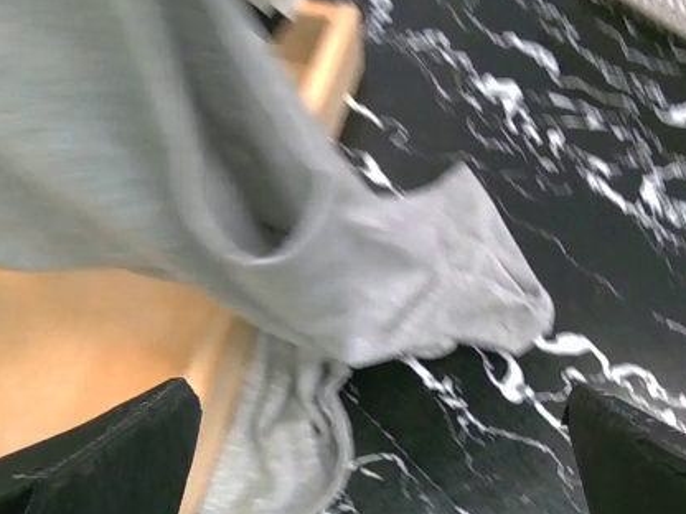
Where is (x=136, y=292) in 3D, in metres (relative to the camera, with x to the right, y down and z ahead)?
(-0.133, 0.023, 0.426)

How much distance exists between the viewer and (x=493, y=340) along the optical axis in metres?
0.367

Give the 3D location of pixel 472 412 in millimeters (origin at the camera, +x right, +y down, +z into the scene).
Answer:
(76, 91, 367)

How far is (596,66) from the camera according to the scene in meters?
0.513

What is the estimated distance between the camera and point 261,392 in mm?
372

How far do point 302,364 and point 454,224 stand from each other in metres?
0.129

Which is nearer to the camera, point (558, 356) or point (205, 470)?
point (205, 470)

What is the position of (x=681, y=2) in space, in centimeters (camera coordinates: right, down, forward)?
(26.0, -19.6, 49.0)

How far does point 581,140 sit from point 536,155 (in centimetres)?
3.7

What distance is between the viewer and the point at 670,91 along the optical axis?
1.617 feet

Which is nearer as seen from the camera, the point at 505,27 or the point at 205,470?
the point at 205,470

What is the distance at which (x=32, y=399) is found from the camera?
0.391m

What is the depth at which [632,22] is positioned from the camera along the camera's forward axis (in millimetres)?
538

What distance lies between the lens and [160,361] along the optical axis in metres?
0.397

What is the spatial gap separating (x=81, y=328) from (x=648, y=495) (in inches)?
15.03

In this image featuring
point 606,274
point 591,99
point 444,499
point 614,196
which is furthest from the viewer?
point 591,99

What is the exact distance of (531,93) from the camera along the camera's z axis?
0.503m

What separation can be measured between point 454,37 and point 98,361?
1.225 feet

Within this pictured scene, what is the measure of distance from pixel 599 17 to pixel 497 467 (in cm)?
39.7

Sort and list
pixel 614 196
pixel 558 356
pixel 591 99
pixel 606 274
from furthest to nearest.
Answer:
pixel 591 99
pixel 614 196
pixel 606 274
pixel 558 356

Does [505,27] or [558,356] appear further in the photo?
[505,27]

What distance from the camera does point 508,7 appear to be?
1.832 ft

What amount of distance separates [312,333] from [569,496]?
0.173 metres
